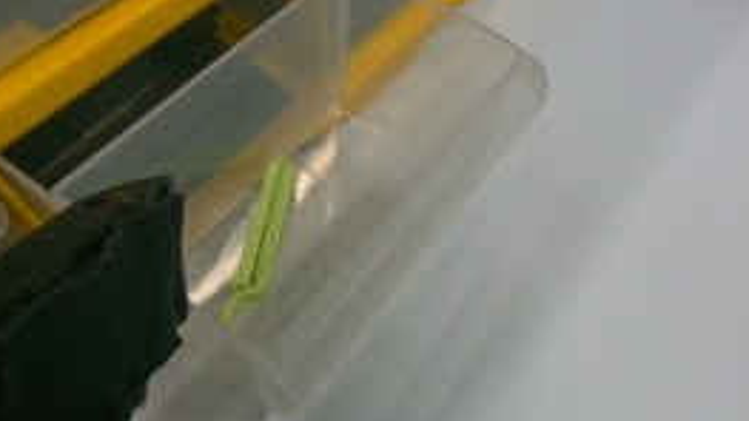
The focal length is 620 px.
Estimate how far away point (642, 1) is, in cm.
36.3
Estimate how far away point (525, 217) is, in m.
0.274
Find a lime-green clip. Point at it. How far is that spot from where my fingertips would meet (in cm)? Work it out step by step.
Where the fingertips would meet: at (486, 215), depth ~ 11.2 cm
Lime-green clip: at (277, 194), depth ~ 22.8 cm
Forward = object depth - fingertip depth = 22.8 - 11.2 = 11.6 cm
Right of the fingertips ~ -6.6 cm
Down from the fingertips ~ -0.1 cm
Total distance = sqrt(forward**2 + right**2 + down**2) = sqrt(11.6**2 + (-6.6)**2 + (-0.1)**2) = 13.3 cm
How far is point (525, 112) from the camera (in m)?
0.181
